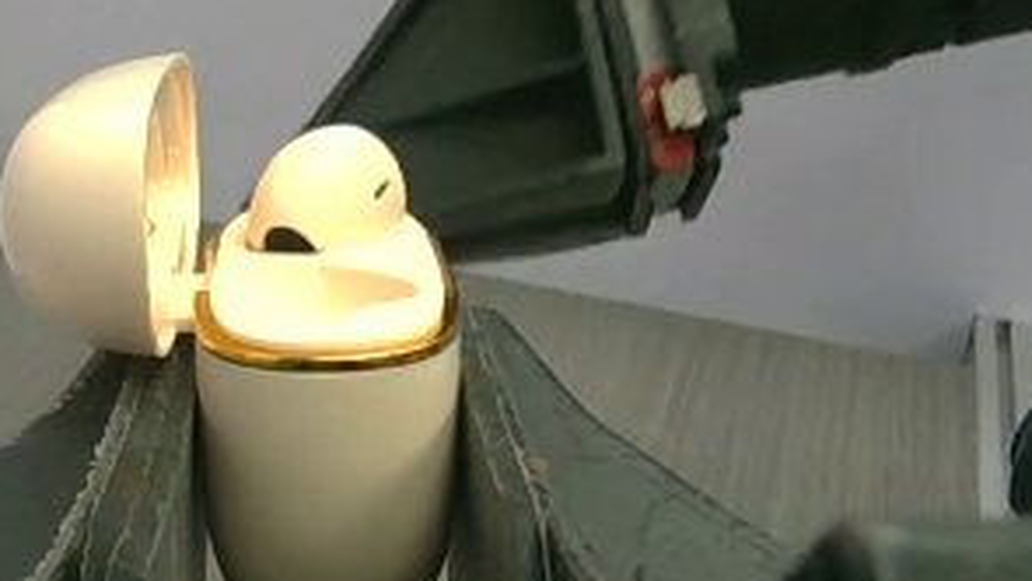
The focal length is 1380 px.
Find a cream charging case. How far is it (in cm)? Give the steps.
Location: (323, 348)
Edges: (90, 75), (438, 566)
Apparent size = sqrt((438 - 90)^2 + (566 - 75)^2) = 602 px
Actual size: about 5.0 cm
Depth = focal length * actual size / apparent size = 1380 * 5.0 / 602 = 11.5 cm
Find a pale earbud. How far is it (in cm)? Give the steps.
Location: (330, 194)
Edges: (257, 189), (404, 189)
Apparent size = 404 - 257 = 147 px
Actual size: about 1.3 cm
Depth = focal length * actual size / apparent size = 1380 * 1.3 / 147 = 12.2 cm
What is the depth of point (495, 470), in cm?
9.7
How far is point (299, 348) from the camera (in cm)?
10.8
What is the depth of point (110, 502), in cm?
9.0
